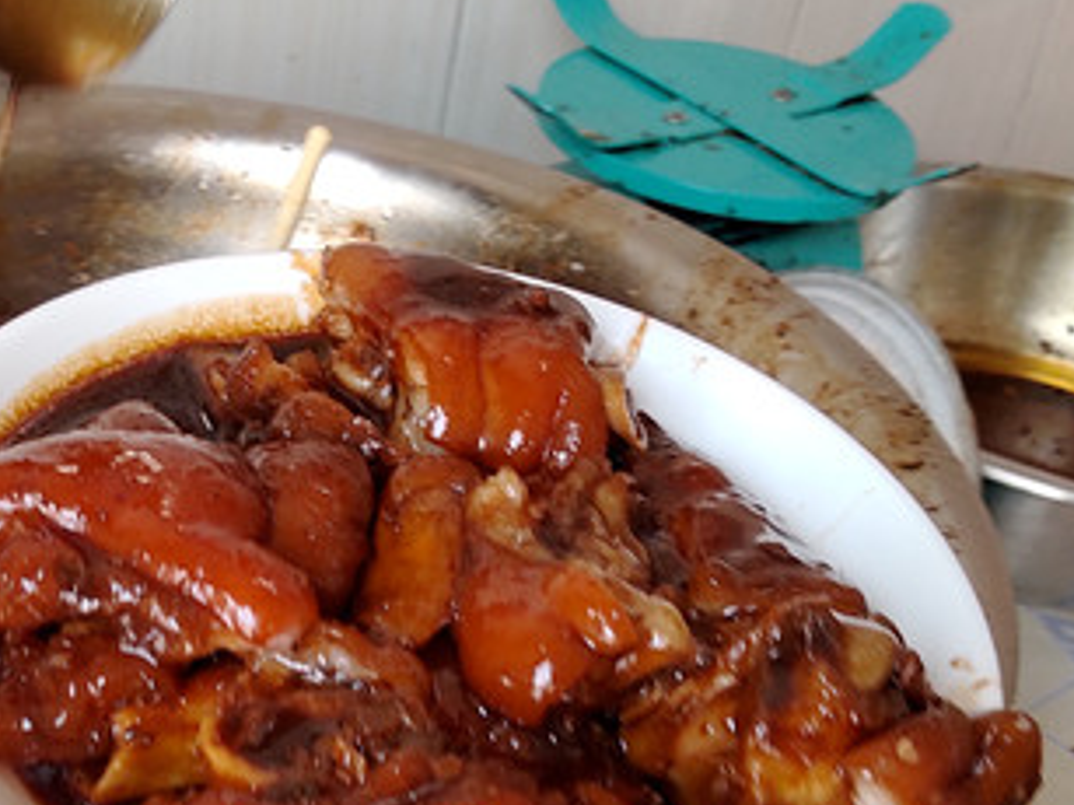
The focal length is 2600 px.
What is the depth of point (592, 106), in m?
0.82
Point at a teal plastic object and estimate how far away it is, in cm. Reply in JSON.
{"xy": [729, 113], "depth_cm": 82.2}
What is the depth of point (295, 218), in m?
0.71
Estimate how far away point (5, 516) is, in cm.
54.5
